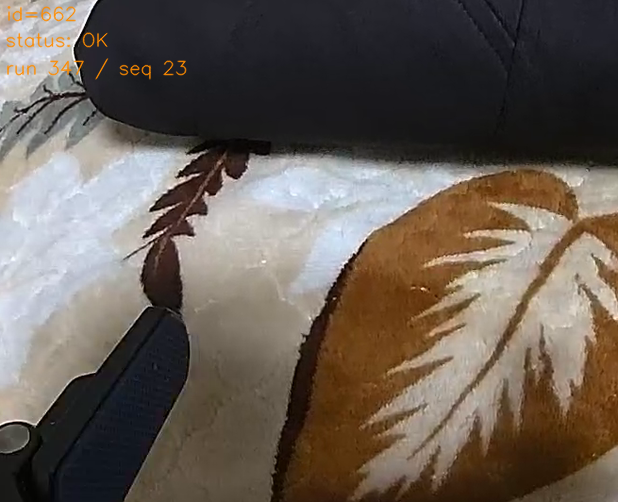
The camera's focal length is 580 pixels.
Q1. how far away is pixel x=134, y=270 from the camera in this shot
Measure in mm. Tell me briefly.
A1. 198 mm.

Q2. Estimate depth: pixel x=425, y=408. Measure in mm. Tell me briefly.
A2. It's about 160 mm away.

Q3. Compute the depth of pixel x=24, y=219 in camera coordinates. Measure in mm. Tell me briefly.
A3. Roughly 221 mm.

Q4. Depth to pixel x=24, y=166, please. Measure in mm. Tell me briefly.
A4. Roughly 232 mm.

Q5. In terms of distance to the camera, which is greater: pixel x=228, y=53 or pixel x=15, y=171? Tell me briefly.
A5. The farther one is pixel x=15, y=171.

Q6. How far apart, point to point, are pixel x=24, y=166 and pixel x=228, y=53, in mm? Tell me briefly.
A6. Looks like 115 mm.

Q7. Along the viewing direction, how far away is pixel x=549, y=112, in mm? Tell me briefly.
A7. Pixel x=549, y=112 sits about 164 mm away.

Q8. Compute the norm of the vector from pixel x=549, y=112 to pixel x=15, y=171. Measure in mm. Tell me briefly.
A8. That's roughly 214 mm.

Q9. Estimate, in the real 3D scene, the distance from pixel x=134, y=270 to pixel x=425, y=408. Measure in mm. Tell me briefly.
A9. Around 107 mm.

